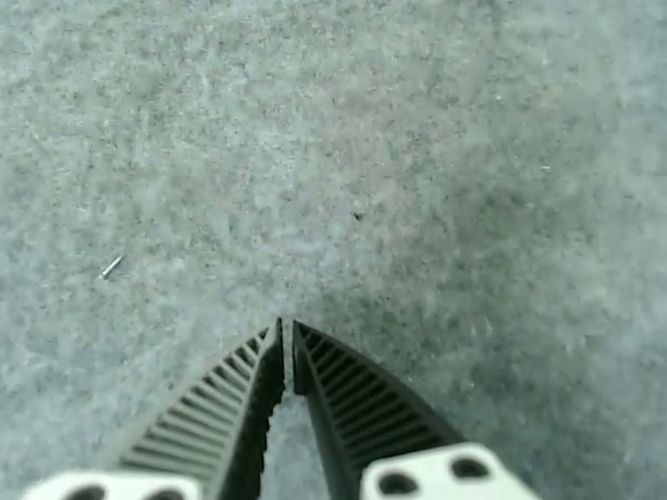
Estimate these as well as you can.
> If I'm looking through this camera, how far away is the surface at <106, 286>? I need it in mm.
It's 158 millimeters away.
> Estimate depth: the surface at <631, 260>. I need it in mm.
Somewhere near 151 millimeters.
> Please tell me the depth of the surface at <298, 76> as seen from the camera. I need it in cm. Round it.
18 centimeters from the camera.
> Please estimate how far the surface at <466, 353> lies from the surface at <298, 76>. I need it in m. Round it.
My estimate is 0.12 meters.
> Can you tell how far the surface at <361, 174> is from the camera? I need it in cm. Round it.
16 centimeters from the camera.
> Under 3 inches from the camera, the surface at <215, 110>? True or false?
false
